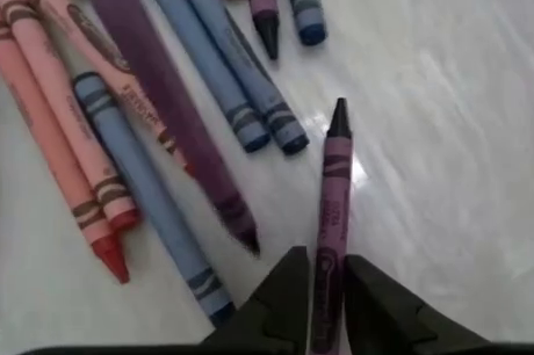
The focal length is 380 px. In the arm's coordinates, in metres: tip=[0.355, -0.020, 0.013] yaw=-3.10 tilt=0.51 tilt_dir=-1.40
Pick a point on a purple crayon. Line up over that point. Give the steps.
Purple crayon: at (330, 198)
Spot straight below the gripper: (326, 270)
Offset right in the picture ≈ 0.001 m
Offset up in the picture ≈ 0.020 m
Picture right, in the arm's axes = (cos(yaw), sin(yaw)) = (cos(-3.10), sin(-3.10)) = (-0.999, -0.042)
Picture up, in the arm's axes = (-sin(yaw), cos(yaw)) = (0.042, -0.999)
Move = offset right * picture right + offset up * picture up = 0.001 * (-0.999, -0.042) + 0.020 * (0.042, -0.999) = (0.000, -0.020) m
New position = tip + move = (0.355, -0.020) + (0.000, -0.020) = (0.355, -0.040) m
Length of the move = sqrt(0.000^2 + (-0.020)^2) = 0.02000 m
Lined up before the move (within 0.02 m)? 0.02000 >= 0.02, so no
